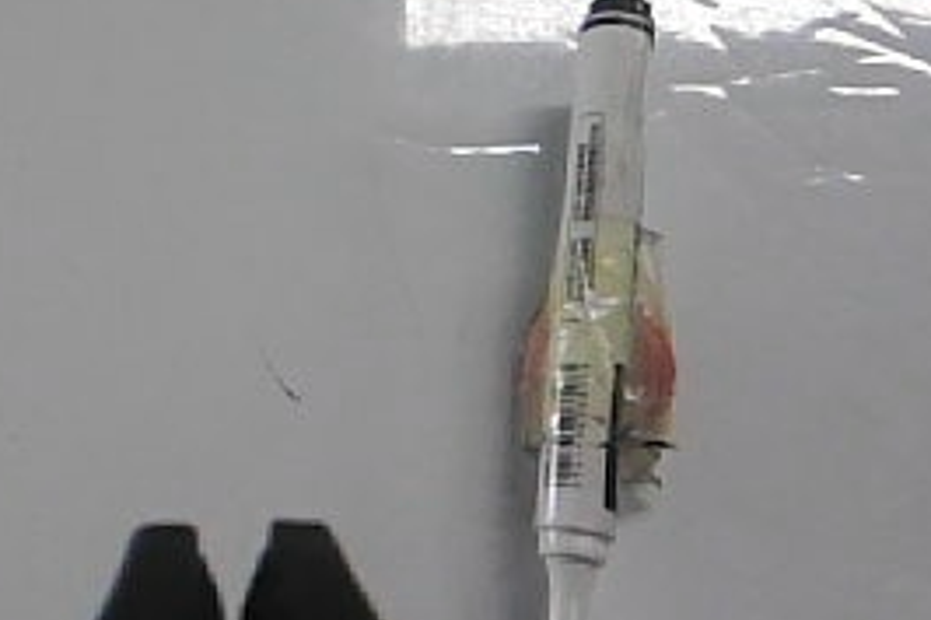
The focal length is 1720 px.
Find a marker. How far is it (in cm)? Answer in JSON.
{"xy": [589, 324], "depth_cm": 32.6}
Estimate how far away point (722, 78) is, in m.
0.375
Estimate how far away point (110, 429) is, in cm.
34.4
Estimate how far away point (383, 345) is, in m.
0.350
